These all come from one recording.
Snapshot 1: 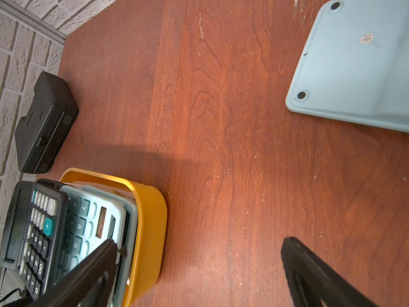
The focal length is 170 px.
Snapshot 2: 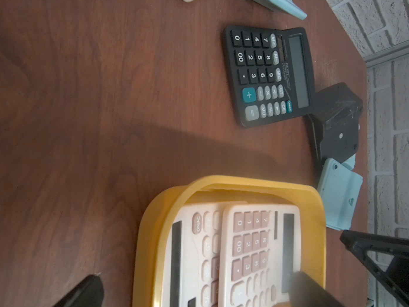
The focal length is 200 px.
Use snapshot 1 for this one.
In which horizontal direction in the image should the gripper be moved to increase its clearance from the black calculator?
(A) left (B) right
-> B
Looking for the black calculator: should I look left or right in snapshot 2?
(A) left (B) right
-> B
